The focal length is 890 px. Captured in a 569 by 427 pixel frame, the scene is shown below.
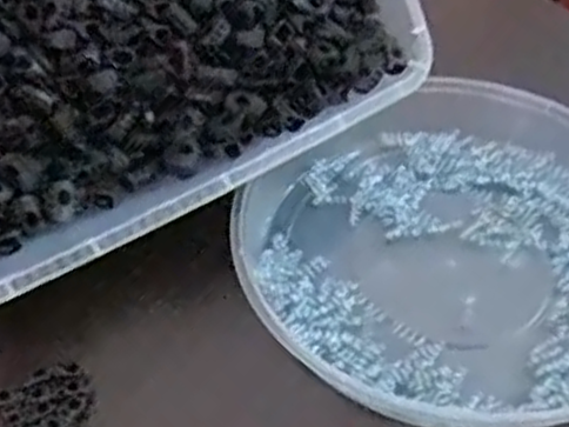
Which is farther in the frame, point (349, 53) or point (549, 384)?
point (349, 53)

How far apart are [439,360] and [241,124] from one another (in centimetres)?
15.8

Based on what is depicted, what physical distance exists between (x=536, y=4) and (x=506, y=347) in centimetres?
32.3

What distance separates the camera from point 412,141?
1.824 ft

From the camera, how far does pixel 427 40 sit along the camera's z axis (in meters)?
0.509

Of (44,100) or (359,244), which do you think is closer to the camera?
(44,100)

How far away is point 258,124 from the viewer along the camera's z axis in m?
0.472

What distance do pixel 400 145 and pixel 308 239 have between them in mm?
99

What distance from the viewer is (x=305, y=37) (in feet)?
1.585

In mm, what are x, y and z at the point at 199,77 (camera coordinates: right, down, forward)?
(-45, -73, 472)

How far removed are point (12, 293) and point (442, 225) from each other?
24.3cm

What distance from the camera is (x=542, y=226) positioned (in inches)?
20.18

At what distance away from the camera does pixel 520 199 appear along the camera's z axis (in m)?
0.525

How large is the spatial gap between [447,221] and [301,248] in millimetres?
87

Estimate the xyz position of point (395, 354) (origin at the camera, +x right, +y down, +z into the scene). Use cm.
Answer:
(5.6, 7.1, 45.0)

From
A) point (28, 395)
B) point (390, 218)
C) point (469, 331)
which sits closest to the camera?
point (28, 395)

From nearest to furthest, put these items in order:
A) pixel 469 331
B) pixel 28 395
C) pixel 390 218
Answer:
pixel 28 395, pixel 469 331, pixel 390 218

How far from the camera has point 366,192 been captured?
1.723 ft

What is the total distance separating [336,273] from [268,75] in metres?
0.113

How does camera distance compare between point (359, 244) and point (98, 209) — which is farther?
point (359, 244)

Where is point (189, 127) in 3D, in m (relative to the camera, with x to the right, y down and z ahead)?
(-0.050, -0.045, 0.466)

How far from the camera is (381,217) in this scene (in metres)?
0.515

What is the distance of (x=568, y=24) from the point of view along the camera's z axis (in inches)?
26.45
